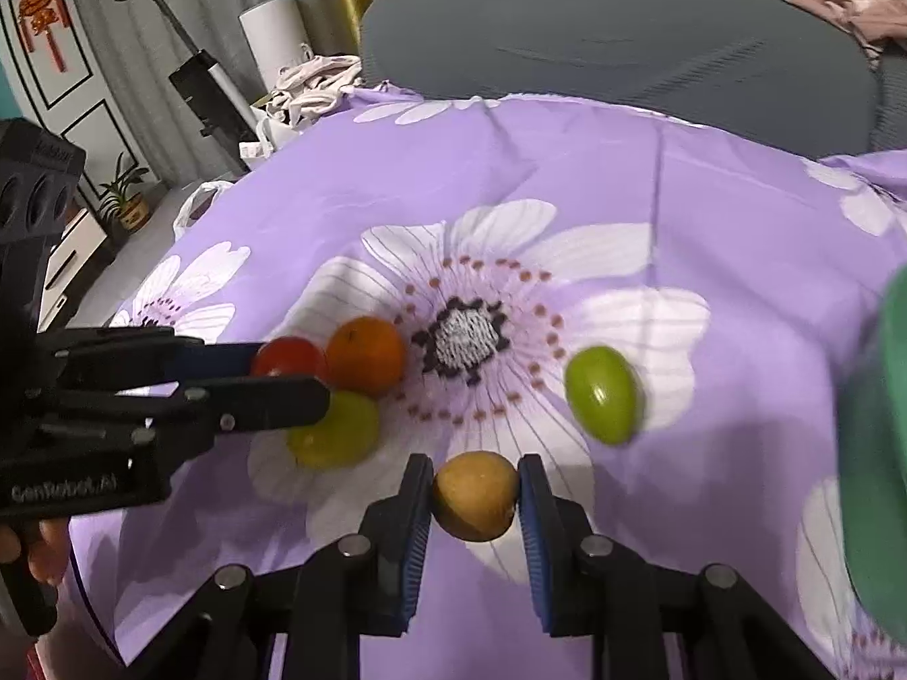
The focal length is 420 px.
If a photographer sorted just the small yellow-brown fruit at pixel <474, 499> and the green fruit at pixel <602, 387> into near and far layers, would the small yellow-brown fruit at pixel <474, 499> go in the foreground or the background?
Answer:
the foreground
Treating the picture as a map oriented with north at the top, which is further south: the small yellow-brown fruit at pixel <474, 499> or the green fruit at pixel <602, 387>?
Answer:
the small yellow-brown fruit
Making a collage where they overlap and the real depth order is kept, which of the green fruit at pixel <602, 387> or the small yellow-brown fruit at pixel <474, 499> goes behind?
Answer:
the green fruit
Which image half, right or left, should the arm drop a lid in so it is on the other side from the green fruit at pixel <602, 387>?
Answer:
left
